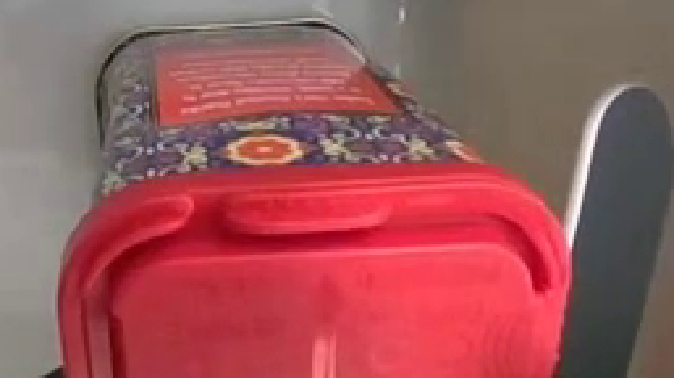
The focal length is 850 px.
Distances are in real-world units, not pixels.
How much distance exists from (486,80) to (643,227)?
0.167ft

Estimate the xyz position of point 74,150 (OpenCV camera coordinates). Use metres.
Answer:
(-0.048, -0.007, 0.151)

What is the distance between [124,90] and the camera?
0.119 meters

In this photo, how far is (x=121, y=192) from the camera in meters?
0.075

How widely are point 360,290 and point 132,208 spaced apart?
21 mm

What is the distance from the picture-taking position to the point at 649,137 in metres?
0.172

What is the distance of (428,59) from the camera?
15.7 cm

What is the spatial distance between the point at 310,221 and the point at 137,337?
1.8 cm

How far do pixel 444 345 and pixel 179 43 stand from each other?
3.06 inches

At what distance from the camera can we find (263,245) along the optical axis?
74 mm

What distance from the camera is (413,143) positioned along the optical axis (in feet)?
0.279

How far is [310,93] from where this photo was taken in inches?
4.05

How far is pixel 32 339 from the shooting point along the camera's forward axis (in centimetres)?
16.2

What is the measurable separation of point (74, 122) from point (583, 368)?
0.386 ft

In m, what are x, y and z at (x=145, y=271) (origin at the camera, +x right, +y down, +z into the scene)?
(-0.017, 0.007, 0.071)

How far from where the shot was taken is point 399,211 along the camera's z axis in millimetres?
76

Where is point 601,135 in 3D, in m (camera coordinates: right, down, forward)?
(0.049, -0.010, 0.169)
